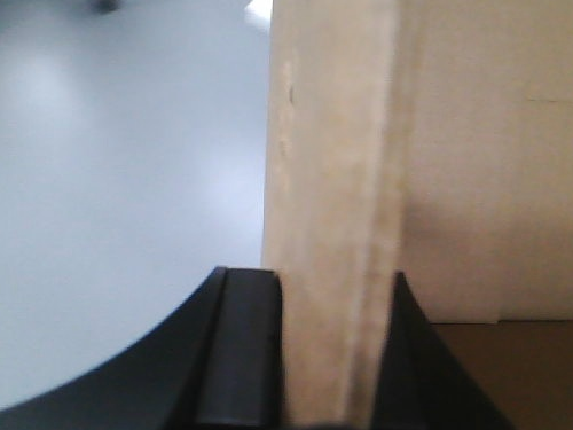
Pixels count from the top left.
Q: Report the depth difference of the surface at (532, 68) with respect to the surface at (225, 296). Use cm. Leave out the unit.
A: 20
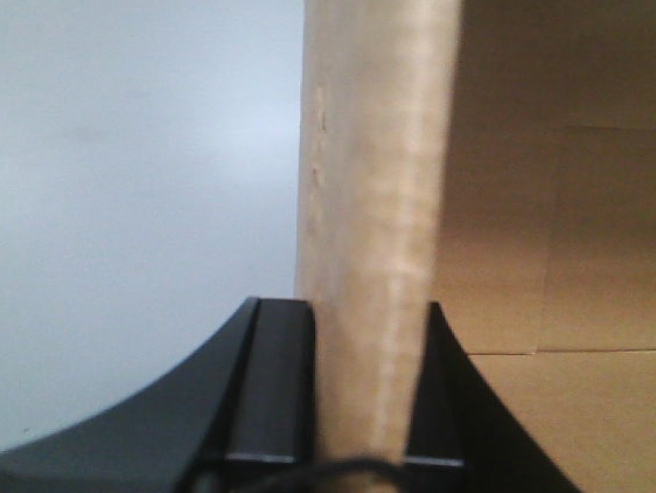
Q: Report the depth difference of the surface at (318, 369) with respect to the surface at (367, 192). Use cm. Leave out the unit.
A: 2
